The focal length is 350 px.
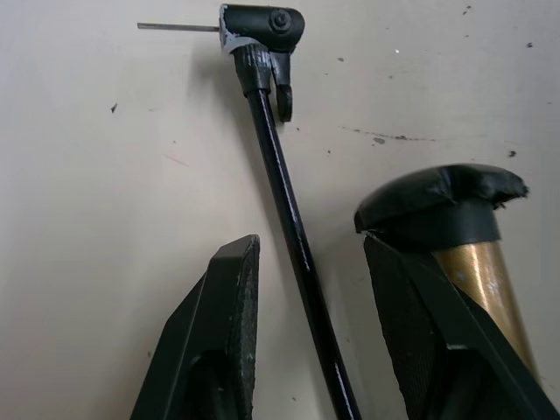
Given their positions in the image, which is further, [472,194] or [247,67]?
[247,67]

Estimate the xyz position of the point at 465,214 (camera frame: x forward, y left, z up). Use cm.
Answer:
(8.6, -4.7, -0.1)

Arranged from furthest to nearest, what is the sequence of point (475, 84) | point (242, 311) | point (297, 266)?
point (475, 84), point (297, 266), point (242, 311)

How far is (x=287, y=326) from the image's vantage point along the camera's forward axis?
0.375 ft

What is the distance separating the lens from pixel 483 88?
0.458 ft

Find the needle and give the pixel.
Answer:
(177,27)

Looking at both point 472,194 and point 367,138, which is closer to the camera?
point 472,194

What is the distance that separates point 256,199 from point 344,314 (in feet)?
0.166

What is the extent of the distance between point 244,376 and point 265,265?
5.3cm

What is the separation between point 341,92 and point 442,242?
7.9 centimetres

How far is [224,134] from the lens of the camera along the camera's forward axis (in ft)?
0.444

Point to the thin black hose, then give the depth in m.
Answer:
[285, 211], 0.115 m

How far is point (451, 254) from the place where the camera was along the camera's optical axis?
8.6 centimetres

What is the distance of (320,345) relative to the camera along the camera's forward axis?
0.352ft

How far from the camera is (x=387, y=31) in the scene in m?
0.148

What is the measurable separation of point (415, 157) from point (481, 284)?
0.201ft

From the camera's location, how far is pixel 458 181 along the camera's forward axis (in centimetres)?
8.6

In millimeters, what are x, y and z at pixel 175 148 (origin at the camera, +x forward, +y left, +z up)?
(136, 42, 24)

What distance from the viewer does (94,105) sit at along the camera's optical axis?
0.143m
